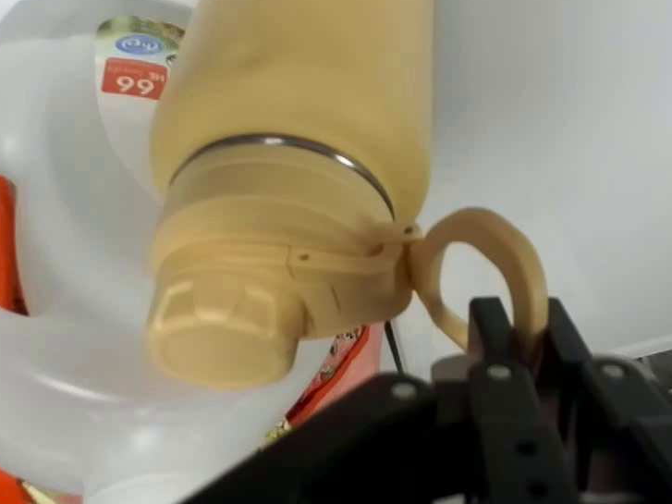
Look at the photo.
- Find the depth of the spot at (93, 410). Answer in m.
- Its depth is about 0.235 metres.
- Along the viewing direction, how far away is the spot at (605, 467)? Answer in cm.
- It's about 11.1 centimetres away.
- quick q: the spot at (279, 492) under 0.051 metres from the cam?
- no
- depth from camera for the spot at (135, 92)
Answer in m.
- About 0.316 metres.
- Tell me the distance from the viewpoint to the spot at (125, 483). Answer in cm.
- 23.2 centimetres from the camera.
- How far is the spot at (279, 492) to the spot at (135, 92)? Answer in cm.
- That's roughly 25.9 centimetres.
